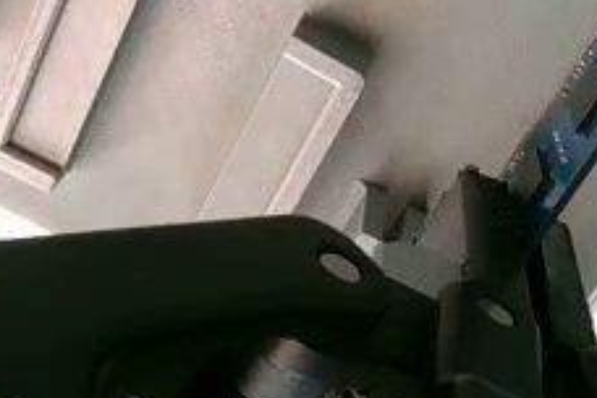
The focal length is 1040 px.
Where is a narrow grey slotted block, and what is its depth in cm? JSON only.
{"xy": [312, 87], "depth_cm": 21.5}
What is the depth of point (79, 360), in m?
0.087
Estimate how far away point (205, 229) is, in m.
0.113
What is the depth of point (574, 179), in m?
0.155
